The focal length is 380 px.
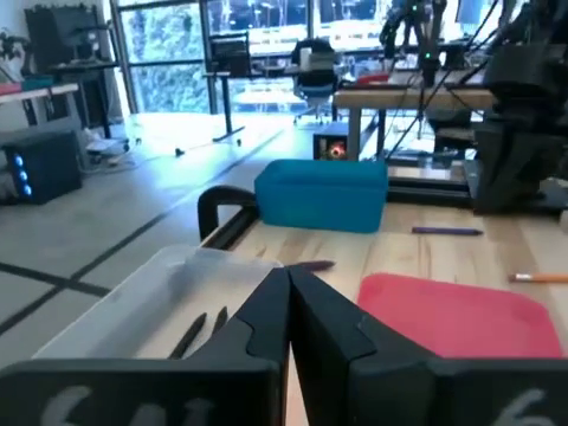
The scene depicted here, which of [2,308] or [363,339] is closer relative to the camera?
[363,339]

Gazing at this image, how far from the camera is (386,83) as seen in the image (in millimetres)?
1993

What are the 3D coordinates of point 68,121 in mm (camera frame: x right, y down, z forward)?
(-1925, -818, 3247)

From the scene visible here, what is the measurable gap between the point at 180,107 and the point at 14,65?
1892mm

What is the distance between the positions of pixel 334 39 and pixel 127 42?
258.5 centimetres

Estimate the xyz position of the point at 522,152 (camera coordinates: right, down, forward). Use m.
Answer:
(0.223, -0.057, 0.379)

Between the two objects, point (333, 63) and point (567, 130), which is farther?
point (333, 63)

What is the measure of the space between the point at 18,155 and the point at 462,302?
326.4 cm

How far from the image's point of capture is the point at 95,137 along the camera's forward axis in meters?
3.991

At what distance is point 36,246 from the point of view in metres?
2.267

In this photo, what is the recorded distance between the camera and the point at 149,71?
15.377 feet

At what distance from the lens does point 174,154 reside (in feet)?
13.212

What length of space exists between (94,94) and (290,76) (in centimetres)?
211.8

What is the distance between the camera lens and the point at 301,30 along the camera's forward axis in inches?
155.58

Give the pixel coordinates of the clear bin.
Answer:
[163,301]

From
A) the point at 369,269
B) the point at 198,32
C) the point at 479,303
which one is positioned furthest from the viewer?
the point at 198,32

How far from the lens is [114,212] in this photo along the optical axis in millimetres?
2717

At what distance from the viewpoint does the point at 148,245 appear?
88.85 inches
